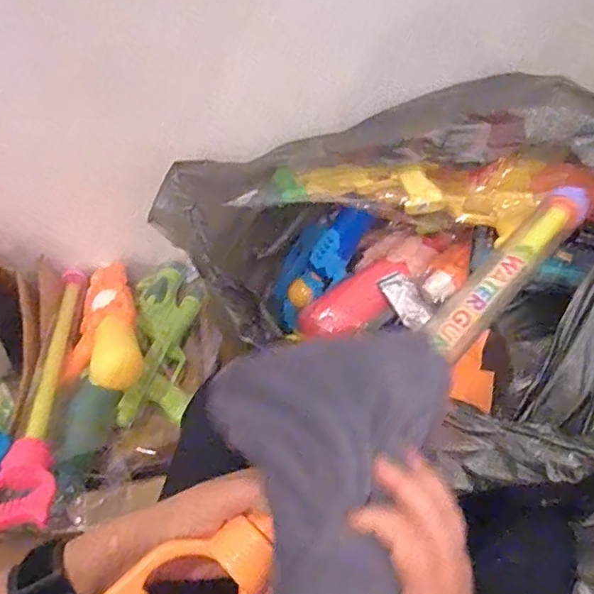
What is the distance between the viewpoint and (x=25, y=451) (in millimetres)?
654

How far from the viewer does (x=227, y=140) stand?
954 mm

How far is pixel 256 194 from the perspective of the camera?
0.774 m

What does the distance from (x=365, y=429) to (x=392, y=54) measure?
765mm

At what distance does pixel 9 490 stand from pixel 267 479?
43.9 centimetres

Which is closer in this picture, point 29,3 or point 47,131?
point 29,3

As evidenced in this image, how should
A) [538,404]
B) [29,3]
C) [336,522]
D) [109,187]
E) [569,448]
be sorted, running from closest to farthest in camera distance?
[336,522], [569,448], [538,404], [29,3], [109,187]

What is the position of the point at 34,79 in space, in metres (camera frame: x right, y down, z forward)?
(-0.376, -0.313, 0.801)

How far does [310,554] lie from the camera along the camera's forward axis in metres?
0.316

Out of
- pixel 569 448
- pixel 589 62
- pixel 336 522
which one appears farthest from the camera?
pixel 589 62

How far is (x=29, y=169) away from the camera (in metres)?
0.917

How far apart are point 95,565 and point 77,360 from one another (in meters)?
0.522

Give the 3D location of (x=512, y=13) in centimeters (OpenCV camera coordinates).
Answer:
(34.2, -44.6, 80.9)

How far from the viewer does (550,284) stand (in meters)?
0.709

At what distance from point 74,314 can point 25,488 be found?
36.1cm

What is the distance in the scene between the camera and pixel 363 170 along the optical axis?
0.733 metres

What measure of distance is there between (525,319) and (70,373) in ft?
2.247

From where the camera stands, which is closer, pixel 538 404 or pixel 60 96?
pixel 538 404

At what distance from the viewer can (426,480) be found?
347 mm

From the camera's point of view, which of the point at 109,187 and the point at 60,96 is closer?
the point at 60,96

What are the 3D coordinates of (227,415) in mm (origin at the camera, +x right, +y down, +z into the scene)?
(-46, 81, 352)

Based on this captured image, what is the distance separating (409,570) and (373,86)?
0.848 m

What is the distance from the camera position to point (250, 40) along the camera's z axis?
2.829 feet
